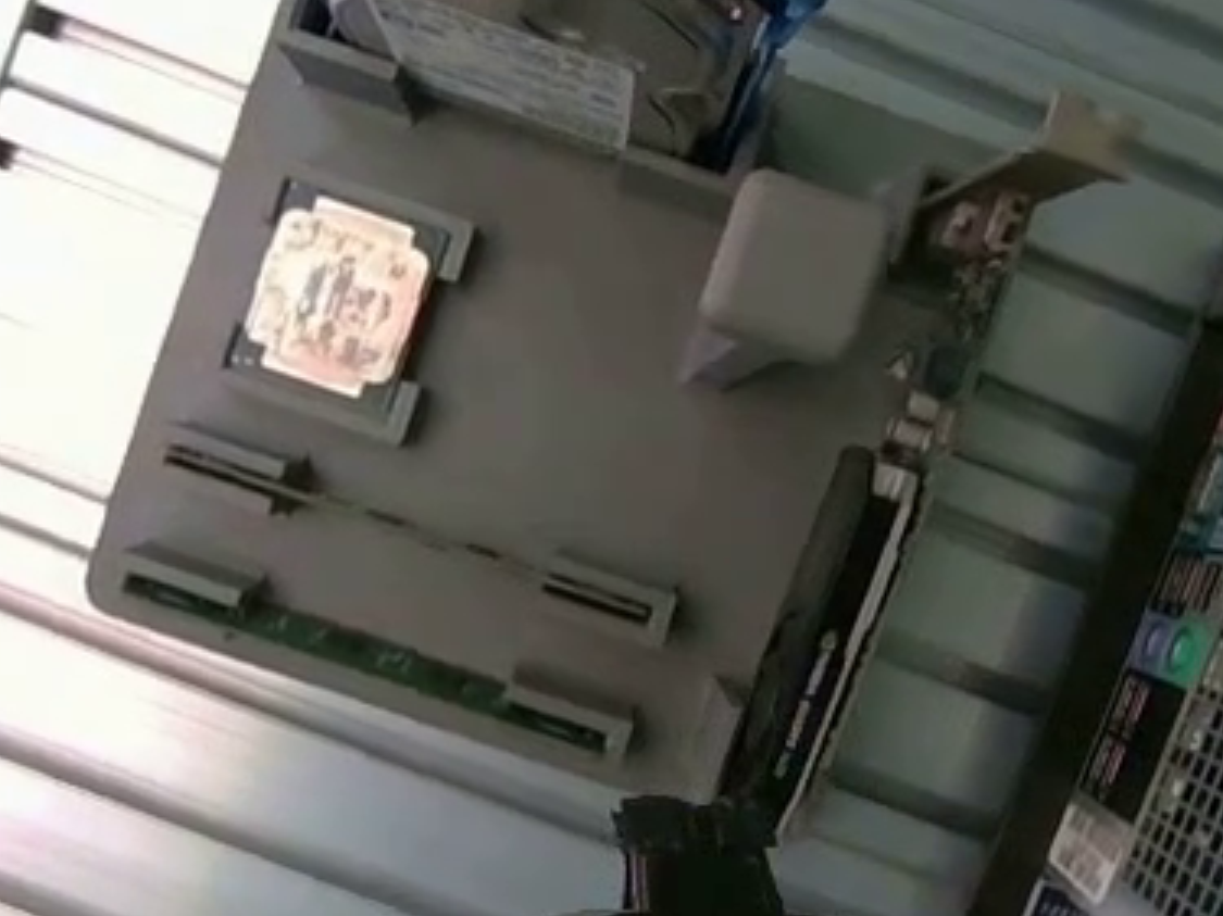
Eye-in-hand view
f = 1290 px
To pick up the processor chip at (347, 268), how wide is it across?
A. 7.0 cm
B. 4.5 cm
B

